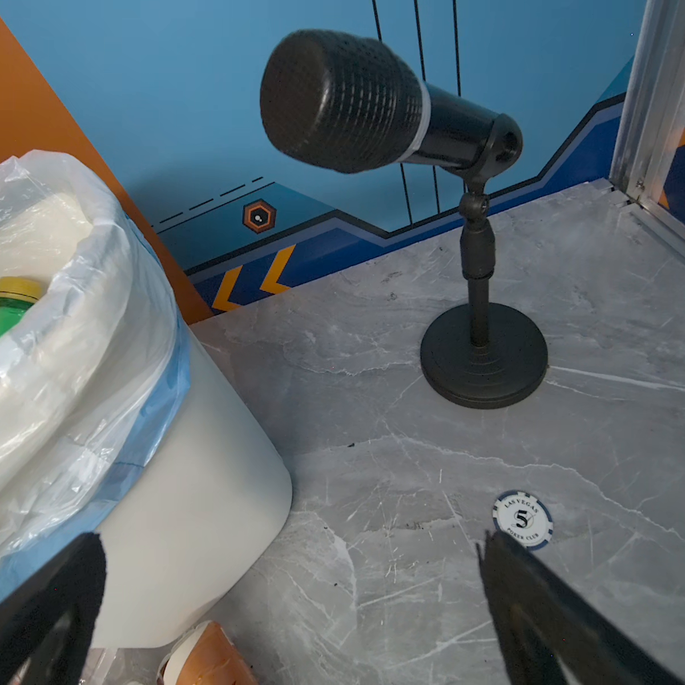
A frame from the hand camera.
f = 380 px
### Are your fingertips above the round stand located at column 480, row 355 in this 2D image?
No.

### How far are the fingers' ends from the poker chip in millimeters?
Approximately 283 millimetres.

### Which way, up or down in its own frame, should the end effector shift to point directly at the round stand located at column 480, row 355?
Down.

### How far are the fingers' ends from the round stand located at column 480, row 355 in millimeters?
Approximately 331 millimetres.

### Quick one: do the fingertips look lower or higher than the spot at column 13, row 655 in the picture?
Higher.

